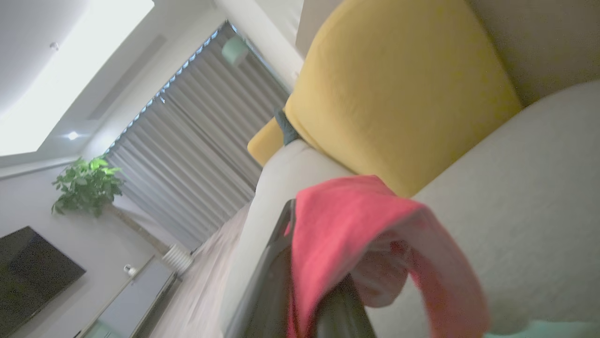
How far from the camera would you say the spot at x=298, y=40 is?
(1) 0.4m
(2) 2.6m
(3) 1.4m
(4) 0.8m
3
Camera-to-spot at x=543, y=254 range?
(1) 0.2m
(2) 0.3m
1
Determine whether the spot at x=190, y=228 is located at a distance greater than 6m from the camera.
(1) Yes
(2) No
2
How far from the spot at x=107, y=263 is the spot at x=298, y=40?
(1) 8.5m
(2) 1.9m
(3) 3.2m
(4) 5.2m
3
